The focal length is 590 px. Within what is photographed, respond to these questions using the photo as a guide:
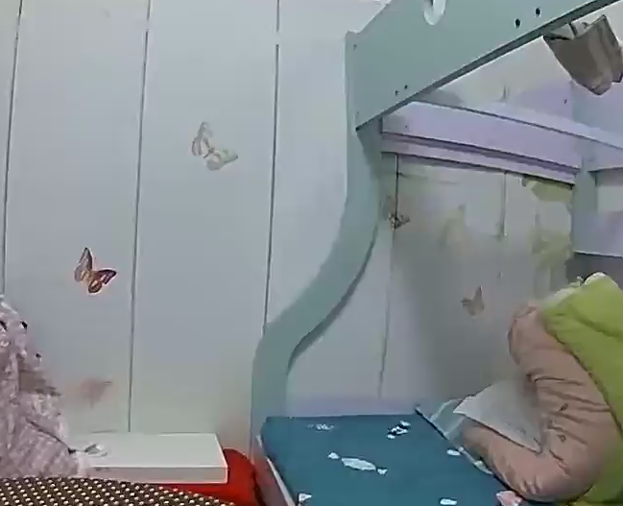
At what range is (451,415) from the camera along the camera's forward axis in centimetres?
176.5

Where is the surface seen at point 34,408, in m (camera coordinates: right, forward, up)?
(-0.708, 1.364, -0.386)

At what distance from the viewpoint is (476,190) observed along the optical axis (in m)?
1.944

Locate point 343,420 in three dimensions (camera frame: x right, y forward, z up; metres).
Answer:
(0.106, 1.789, -0.508)

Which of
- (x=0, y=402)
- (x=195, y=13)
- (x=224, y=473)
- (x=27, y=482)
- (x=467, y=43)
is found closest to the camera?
(x=27, y=482)

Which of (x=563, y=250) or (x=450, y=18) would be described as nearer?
(x=450, y=18)

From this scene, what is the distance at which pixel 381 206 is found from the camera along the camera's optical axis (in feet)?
6.122

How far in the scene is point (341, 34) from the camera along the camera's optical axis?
184.3 centimetres

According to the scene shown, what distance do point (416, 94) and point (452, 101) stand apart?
165 mm

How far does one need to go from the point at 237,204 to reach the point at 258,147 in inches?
7.45

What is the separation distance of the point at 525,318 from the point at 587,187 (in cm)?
77.2

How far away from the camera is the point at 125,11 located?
1676 millimetres

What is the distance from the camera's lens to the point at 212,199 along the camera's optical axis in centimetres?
174.5

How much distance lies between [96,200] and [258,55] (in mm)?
668

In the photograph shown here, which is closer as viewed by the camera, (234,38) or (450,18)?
(450,18)

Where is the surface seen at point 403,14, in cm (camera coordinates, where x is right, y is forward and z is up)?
(25.4, 140.8, 60.4)

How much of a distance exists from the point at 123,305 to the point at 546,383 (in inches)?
46.94

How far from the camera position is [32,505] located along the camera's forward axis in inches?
19.80

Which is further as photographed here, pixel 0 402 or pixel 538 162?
pixel 538 162

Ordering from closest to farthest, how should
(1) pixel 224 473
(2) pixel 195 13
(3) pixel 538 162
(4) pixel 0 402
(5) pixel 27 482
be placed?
(5) pixel 27 482, (4) pixel 0 402, (1) pixel 224 473, (2) pixel 195 13, (3) pixel 538 162

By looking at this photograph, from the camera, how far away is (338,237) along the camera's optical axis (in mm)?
1829

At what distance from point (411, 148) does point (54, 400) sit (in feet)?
4.269

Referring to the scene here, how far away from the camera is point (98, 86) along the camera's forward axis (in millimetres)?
1658
